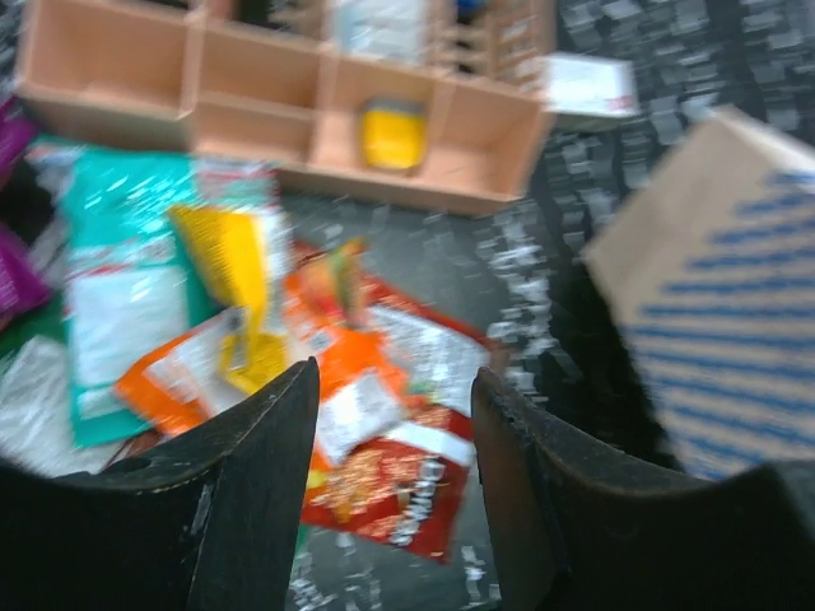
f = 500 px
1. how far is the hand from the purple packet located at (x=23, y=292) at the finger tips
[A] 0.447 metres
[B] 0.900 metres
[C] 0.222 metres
[C] 0.222 metres
